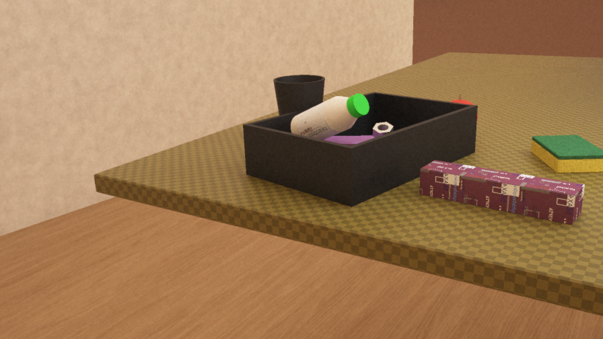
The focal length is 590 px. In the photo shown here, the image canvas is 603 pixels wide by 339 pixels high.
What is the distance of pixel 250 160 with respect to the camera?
2.757 feet

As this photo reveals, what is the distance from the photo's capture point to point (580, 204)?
2.183 ft

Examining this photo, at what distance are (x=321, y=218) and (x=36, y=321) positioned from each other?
183.4 centimetres

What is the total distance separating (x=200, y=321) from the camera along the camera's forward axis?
2113 millimetres

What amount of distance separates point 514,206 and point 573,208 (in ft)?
0.208

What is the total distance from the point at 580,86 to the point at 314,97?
804 millimetres

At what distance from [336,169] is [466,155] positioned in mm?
279

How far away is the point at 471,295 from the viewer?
2216 mm

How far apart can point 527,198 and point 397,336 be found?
141.7 centimetres

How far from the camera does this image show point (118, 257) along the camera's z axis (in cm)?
262.7

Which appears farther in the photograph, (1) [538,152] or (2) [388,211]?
(1) [538,152]

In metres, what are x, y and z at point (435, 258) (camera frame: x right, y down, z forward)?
(0.138, 0.092, 0.605)

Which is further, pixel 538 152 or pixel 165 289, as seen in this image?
pixel 165 289

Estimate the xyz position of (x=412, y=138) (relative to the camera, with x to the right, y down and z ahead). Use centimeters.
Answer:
(14.9, -4.1, 78.8)

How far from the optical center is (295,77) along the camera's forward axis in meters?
1.002

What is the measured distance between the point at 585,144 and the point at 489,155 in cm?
13.4

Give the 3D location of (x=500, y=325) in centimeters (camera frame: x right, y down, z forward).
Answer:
(68.5, 53.7, 202.4)

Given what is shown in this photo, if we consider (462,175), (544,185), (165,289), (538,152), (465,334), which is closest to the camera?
(544,185)

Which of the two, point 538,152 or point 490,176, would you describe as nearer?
point 490,176

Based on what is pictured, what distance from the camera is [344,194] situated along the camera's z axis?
0.724 m

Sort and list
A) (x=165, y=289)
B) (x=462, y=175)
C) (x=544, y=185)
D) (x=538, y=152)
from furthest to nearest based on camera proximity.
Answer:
(x=165, y=289), (x=538, y=152), (x=462, y=175), (x=544, y=185)

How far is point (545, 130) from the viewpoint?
1.036 metres

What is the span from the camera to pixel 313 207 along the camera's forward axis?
28.50 inches
